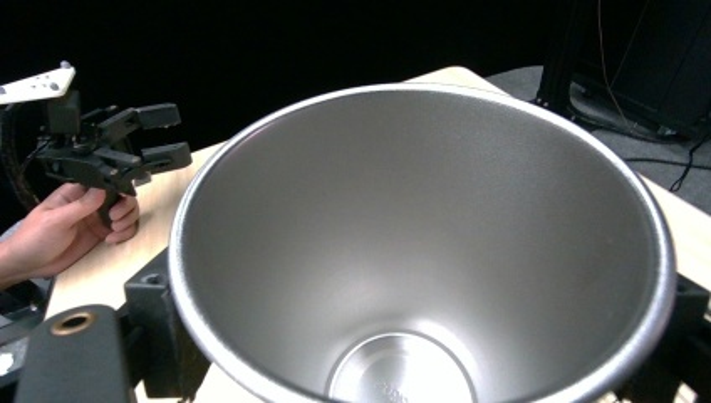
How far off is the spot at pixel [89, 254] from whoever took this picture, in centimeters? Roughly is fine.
The camera is 41 centimeters from the spot at pixel [89, 254].
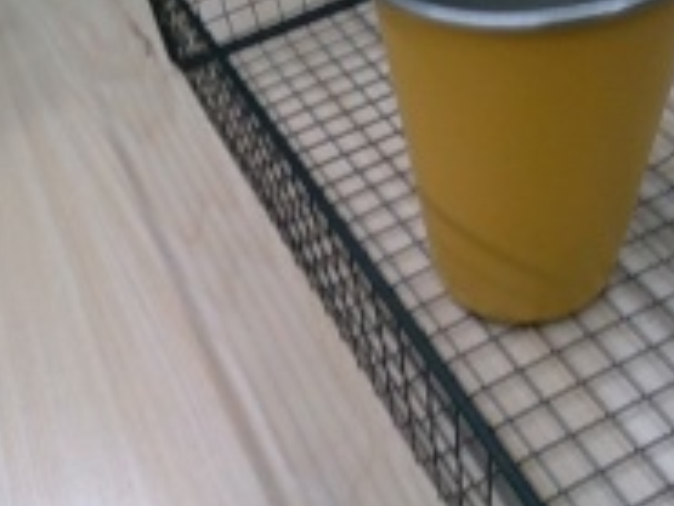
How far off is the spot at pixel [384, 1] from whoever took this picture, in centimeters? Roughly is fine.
The camera is 18 centimeters from the spot at pixel [384, 1].
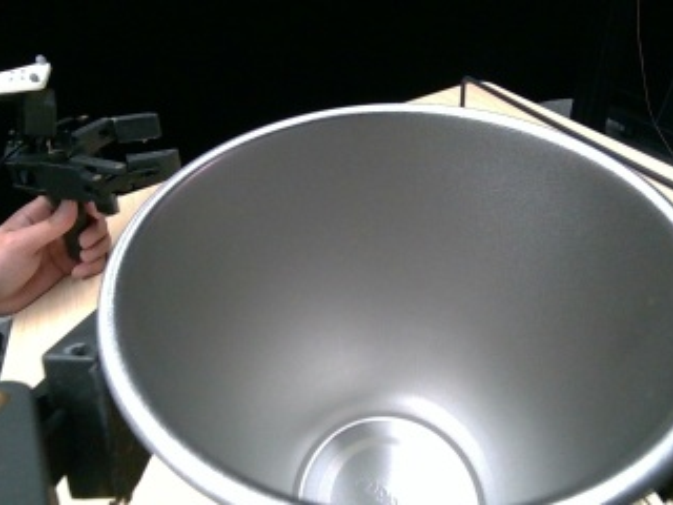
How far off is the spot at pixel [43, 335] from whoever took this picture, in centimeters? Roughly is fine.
The camera is 38 centimeters from the spot at pixel [43, 335].
